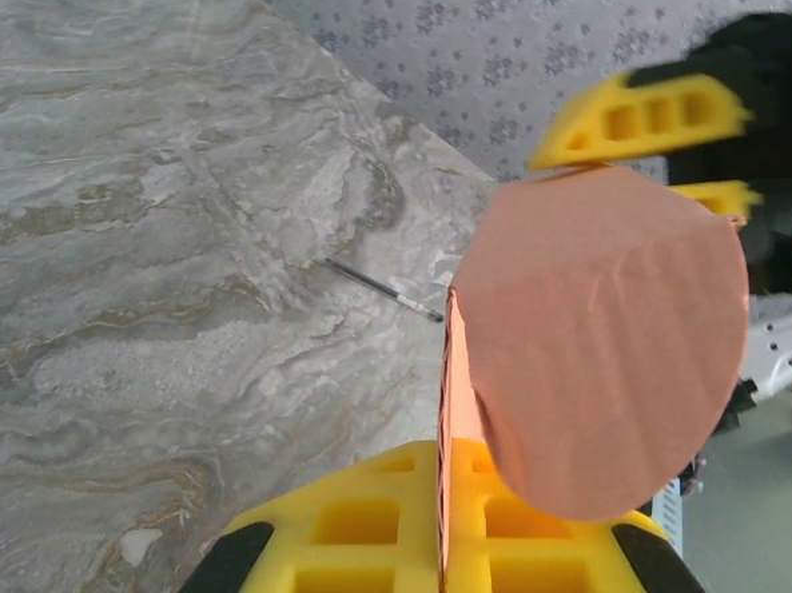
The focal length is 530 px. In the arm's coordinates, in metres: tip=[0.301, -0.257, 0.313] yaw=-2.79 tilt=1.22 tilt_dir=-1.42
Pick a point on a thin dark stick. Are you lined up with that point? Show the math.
Thin dark stick: pixel (381, 286)
Going straight down, the gripper lands: below the picture
Offset right in the picture ≈ 0.091 m
Offset up in the picture ≈ 0.296 m
Picture right, in the arm's axes = (cos(yaw), sin(yaw)) = (cos(-2.79), sin(-2.79)) = (-0.939, -0.344)
Picture up, in the arm's axes = (-sin(yaw), cos(yaw)) = (0.344, -0.939)
Move = offset right · picture right + offset up · picture up = 0.091 · (-0.939, -0.344) + 0.296 · (0.344, -0.939) = (0.016, -0.309) m
New position = tip + move = (0.301, -0.257) + (0.016, -0.309) = (0.317, -0.566) m
Distance to move = √(0.016² + (-0.309)²) = 0.309 m
Lined up (within 0.02 m)? 0.309 ≥ 0.02, so no
